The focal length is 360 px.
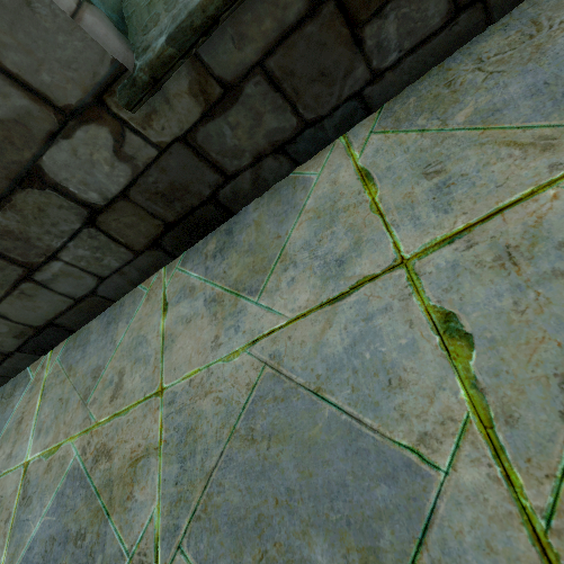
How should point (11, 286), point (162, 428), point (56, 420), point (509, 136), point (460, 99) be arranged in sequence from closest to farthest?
point (509, 136) → point (460, 99) → point (162, 428) → point (11, 286) → point (56, 420)

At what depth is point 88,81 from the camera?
1196 millimetres

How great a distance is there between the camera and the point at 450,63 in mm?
1454

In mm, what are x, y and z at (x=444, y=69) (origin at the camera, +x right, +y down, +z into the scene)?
(647, -862, 1463)

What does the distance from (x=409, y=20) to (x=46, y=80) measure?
1331 millimetres

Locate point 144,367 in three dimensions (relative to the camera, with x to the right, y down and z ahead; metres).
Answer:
(-0.70, 0.43, 1.81)

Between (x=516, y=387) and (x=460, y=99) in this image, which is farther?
(x=460, y=99)

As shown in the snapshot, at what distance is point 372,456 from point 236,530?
1.73 feet

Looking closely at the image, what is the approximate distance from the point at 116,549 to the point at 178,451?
1.49 ft

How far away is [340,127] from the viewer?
5.29 ft

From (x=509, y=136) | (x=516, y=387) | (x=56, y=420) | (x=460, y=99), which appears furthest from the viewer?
(x=56, y=420)

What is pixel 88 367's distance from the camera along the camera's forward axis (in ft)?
6.93

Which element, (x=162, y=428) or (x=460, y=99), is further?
(x=162, y=428)

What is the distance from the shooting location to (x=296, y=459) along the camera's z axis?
1.19 metres

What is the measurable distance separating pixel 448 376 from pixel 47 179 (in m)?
1.67

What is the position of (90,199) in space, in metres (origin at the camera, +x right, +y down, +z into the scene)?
(-0.89, -0.38, 1.58)

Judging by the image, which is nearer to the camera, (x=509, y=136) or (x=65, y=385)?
(x=509, y=136)

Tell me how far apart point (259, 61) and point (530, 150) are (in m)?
0.95

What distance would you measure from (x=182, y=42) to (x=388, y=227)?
96 centimetres

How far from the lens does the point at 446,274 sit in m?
1.15

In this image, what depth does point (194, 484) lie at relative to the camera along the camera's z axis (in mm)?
1370

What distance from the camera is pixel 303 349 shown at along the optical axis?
1330mm

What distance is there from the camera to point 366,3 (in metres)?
1.23
